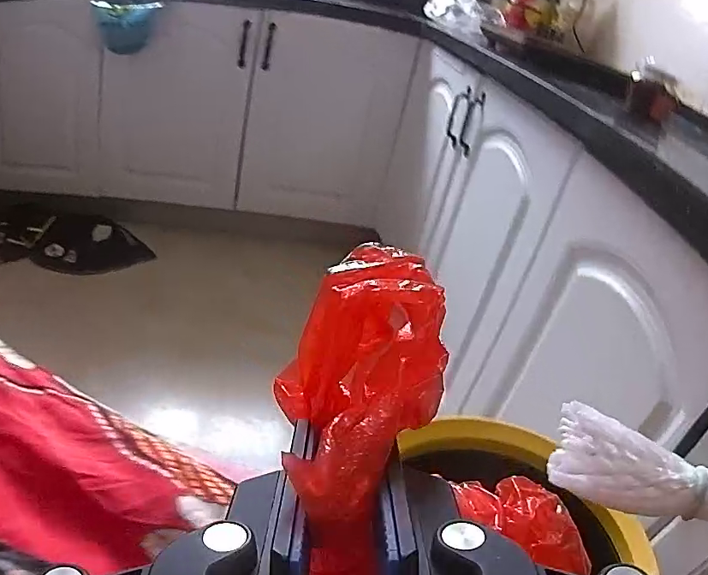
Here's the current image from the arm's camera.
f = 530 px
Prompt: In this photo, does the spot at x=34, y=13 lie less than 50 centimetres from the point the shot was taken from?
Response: no

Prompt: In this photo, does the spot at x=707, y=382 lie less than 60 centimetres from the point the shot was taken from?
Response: yes

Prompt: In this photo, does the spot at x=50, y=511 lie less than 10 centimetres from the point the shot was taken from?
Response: no

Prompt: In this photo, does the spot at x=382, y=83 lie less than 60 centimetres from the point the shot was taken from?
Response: no

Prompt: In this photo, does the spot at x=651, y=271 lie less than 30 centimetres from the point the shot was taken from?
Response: no

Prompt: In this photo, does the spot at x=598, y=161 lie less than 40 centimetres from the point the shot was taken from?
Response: no

